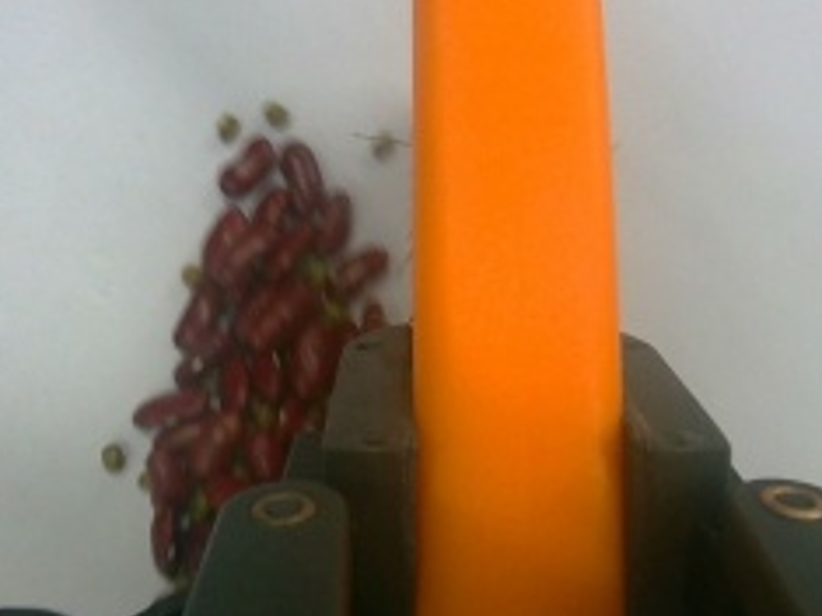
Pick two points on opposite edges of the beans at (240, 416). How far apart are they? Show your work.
Physical size ≈ 8.7 cm
Opposite edges: (184, 573), (324, 185)
Apparent size = √((324 - 184)² + (573 - 185)²) = 412 px
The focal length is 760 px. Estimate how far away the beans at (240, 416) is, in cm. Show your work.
Depth = focal length × physical size / apparent size = 760 × 8.7 / 412 = 16.0 cm
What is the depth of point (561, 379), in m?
0.068
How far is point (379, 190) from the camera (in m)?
0.170
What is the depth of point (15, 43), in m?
0.159
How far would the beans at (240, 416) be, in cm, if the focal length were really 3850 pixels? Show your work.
Depth = focal length × physical size / apparent size = 3850 × 8.7 / 412 = 81.3 cm
